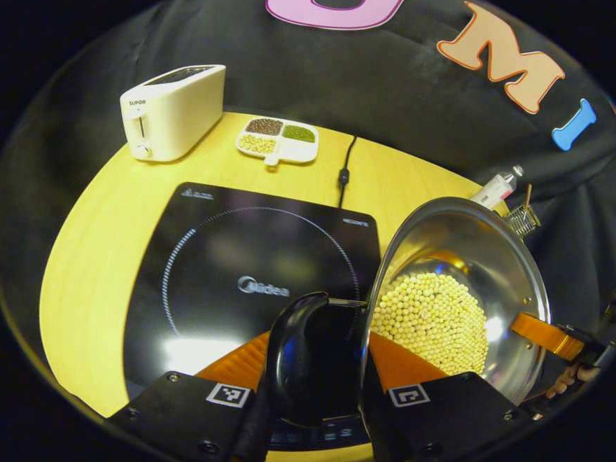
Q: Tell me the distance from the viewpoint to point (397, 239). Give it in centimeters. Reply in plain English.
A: The distance from the camera to point (397, 239) is 12.1 cm.
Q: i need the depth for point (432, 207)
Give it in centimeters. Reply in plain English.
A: The camera sees point (432, 207) at a depth of 14.6 cm.
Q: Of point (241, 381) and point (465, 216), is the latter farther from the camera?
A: yes
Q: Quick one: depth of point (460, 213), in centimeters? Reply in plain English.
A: The estimated depth of point (460, 213) from the camera is 15.8 cm.
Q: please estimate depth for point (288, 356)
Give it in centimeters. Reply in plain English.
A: In this image, the depth of point (288, 356) is roughly 8.3 cm.
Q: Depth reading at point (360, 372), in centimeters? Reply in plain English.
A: Seen from the camera, point (360, 372) lies at a depth of 8.1 cm.
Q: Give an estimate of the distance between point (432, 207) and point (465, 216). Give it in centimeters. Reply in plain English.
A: From point (432, 207) to point (465, 216) it is 4.9 cm.
